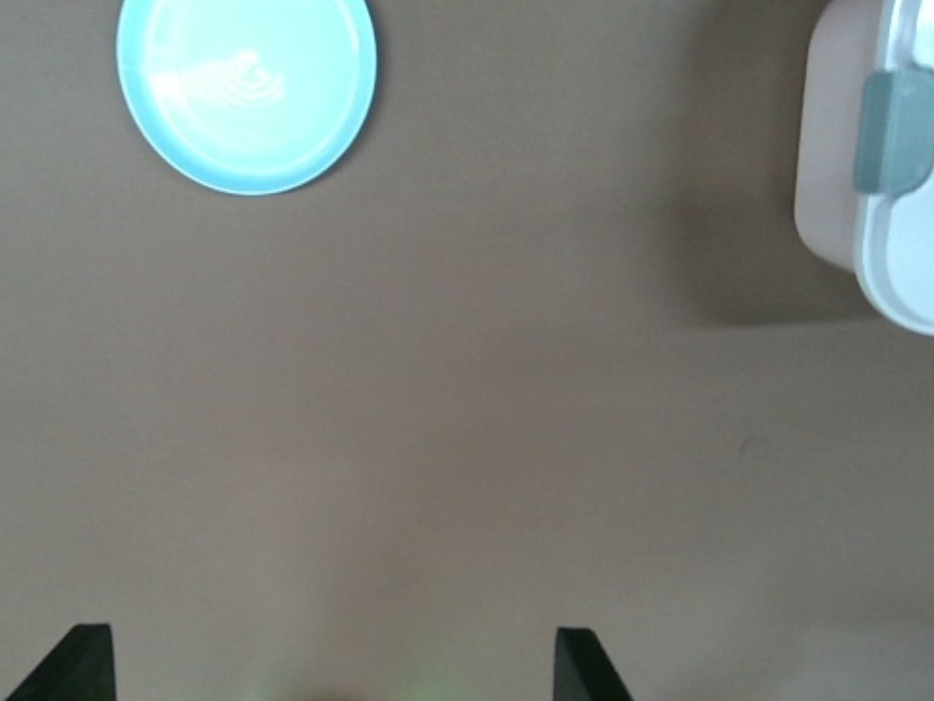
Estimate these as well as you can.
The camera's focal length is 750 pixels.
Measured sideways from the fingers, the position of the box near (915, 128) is 30 centimeters to the right.
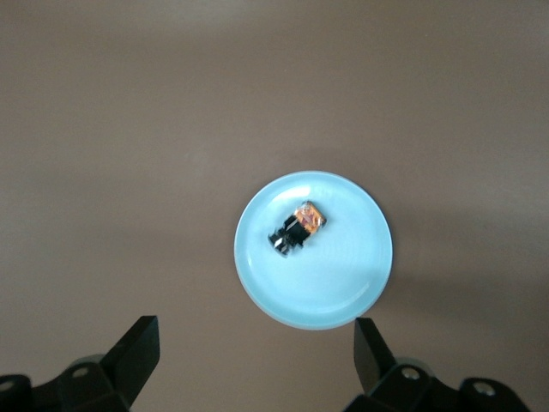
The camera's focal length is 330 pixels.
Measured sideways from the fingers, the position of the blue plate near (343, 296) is 9 centimeters to the right.
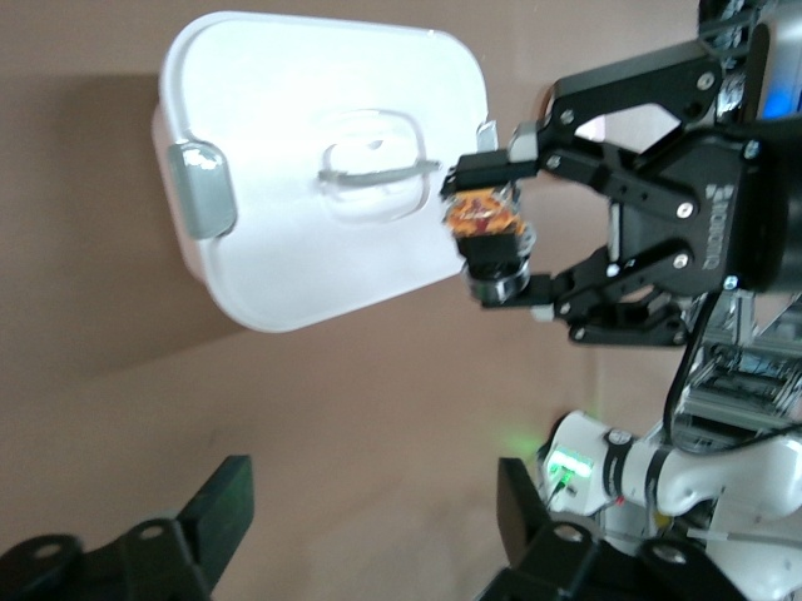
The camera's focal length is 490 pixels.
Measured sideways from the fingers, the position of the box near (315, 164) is 6 centimeters to the left.
